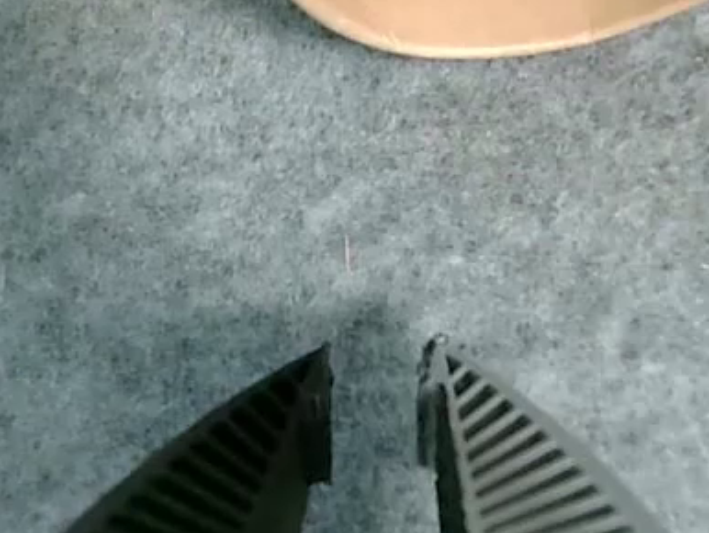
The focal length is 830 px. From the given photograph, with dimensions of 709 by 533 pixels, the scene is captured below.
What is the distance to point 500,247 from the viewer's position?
0.131 metres

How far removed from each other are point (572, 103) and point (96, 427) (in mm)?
97

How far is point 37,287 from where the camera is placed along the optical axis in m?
0.151

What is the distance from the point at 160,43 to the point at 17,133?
0.032 metres

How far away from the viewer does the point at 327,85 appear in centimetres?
13.9

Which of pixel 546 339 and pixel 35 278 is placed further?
pixel 35 278

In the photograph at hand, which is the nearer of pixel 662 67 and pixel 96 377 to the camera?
pixel 662 67

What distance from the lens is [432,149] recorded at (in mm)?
134

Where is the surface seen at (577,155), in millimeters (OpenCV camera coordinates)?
(35, -17, 128)

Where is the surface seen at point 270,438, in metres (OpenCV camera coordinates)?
(-0.011, 0.023, 0.111)

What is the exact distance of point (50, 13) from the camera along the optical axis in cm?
15.3

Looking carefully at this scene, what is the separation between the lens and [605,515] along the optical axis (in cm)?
9.0

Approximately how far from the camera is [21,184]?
15.3 centimetres

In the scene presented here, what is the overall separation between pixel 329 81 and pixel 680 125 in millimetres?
56

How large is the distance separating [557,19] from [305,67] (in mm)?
42

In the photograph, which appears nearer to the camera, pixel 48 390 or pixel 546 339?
pixel 546 339

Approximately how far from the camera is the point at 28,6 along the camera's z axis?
0.507ft

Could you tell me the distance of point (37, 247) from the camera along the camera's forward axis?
0.151 metres

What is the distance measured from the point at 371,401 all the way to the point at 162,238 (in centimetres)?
4.6

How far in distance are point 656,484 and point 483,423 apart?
0.115 feet

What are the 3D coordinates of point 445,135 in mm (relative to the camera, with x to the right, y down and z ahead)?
(15, -21, 134)
